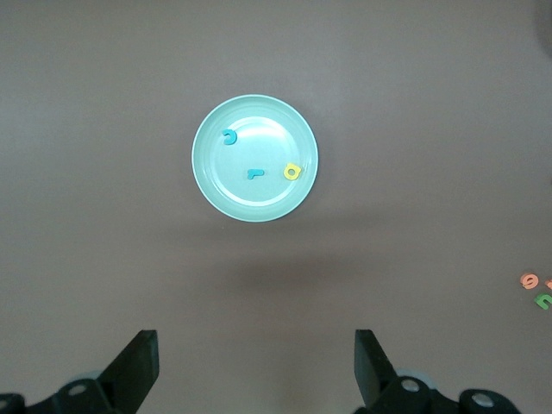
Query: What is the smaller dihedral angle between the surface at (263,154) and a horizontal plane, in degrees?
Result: 0°
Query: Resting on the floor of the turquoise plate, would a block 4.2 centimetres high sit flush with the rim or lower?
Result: No
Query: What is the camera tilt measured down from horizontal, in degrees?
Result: 81°
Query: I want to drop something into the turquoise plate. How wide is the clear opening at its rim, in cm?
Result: 18.7 centimetres
